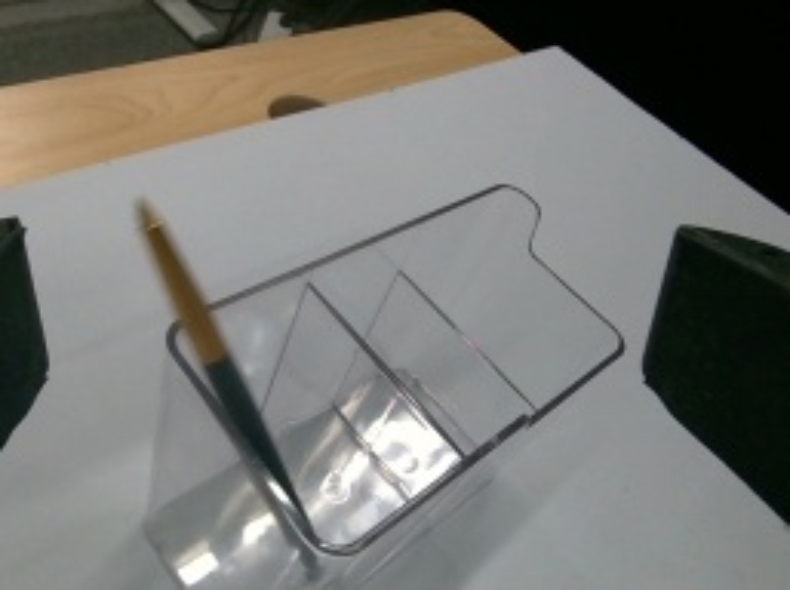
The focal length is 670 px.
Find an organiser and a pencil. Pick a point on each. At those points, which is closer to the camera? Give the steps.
Organiser: pixel (413, 345), depth ≈ 20.7 cm
Pencil: pixel (185, 302), depth ≈ 14.2 cm
Comparison: 14.2 < 20.7
Answer: pencil
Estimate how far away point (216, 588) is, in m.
0.18
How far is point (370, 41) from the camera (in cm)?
51.4
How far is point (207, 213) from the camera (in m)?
0.32
